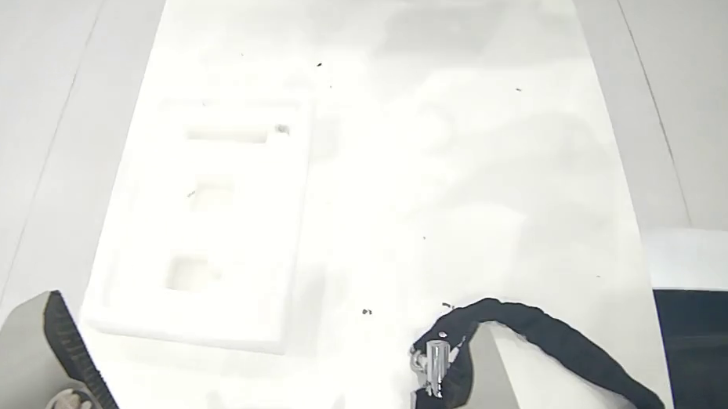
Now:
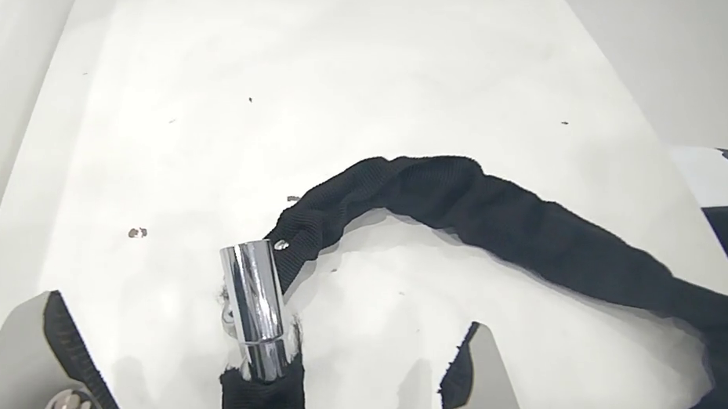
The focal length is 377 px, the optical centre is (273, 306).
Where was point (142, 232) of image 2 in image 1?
[369, 311]
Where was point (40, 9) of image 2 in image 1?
[304, 159]
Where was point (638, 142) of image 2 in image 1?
[639, 292]
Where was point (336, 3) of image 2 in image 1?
[477, 168]
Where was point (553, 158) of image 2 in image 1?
[586, 298]
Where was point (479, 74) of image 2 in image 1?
[557, 236]
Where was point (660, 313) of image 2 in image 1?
[616, 392]
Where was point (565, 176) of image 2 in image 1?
[590, 310]
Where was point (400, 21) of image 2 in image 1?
[515, 188]
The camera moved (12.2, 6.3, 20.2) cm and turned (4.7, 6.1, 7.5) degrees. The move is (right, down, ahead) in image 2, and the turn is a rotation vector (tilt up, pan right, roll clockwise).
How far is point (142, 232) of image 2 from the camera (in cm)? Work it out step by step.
Same point in image 1: (369, 311)
Lens distortion: small
With the camera's turn undone = (369, 311) rotated by (-4.7, -6.1, -7.5) degrees = (329, 332)
Disparity in x = 329 − 142 = 187 px
Pixels from centre = 329 − 273 = 56 px
Depth = (focal length × move right − pixels from centre × move ahead) ÷ disparity = (377 × 12.2 − 56 × 20.2) ÷ 187 = (4599.4 − 1131.2) ÷ 187 = 3468.2 ÷ 187 = 18.5 cm
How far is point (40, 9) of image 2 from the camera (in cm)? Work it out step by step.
Same point in image 1: (304, 159)
Lens distortion: too large to triangulate
Depth ≈ 23.1 cm
